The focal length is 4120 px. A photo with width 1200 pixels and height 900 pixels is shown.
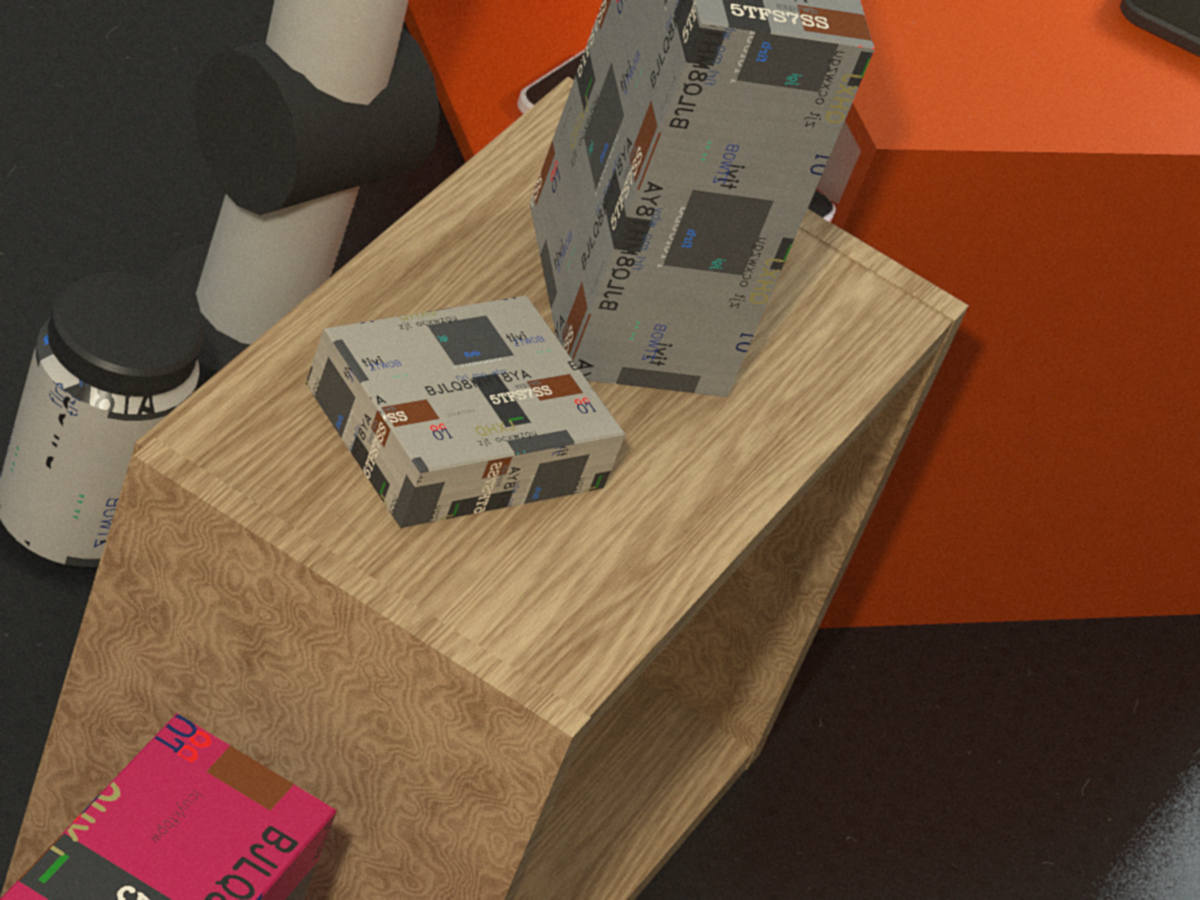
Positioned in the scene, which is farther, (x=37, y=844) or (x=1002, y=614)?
(x=1002, y=614)

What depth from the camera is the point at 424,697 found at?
1343 millimetres

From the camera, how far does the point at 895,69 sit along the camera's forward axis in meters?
1.613

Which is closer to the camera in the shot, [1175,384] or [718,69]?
[718,69]

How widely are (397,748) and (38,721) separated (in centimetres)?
28.8

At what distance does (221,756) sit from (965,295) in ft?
1.472

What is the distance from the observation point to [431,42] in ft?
6.511

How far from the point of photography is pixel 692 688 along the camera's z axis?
1.692m

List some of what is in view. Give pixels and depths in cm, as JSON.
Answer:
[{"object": "jar", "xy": [93, 408], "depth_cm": 160.8}]

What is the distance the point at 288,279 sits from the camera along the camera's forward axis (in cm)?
172.4

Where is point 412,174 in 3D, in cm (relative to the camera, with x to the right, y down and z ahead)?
(-8.8, -12.9, 192.1)

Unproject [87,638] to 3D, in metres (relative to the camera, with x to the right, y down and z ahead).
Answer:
(-0.176, 0.065, 1.409)

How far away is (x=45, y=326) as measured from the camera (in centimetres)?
163.0

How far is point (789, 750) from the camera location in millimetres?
1715

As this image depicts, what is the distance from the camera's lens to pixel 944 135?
62.58 inches

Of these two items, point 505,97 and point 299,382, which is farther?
point 505,97

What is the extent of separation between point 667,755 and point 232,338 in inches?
10.30

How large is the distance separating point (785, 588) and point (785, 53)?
0.340m
